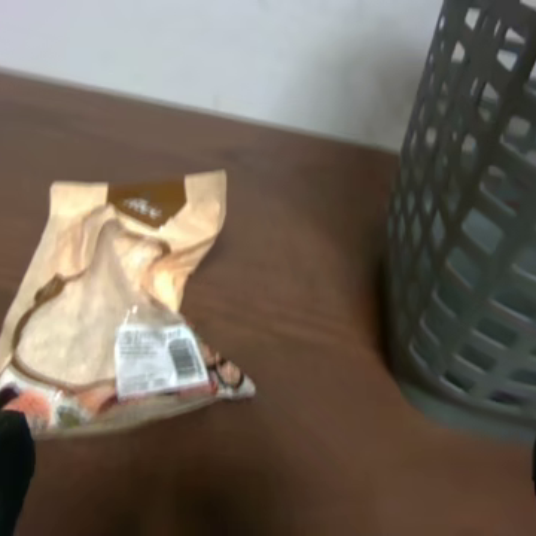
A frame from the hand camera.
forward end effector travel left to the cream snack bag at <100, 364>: 5.6 inches
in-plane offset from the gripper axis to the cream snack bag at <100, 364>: 3.4 inches left, 3.5 inches down
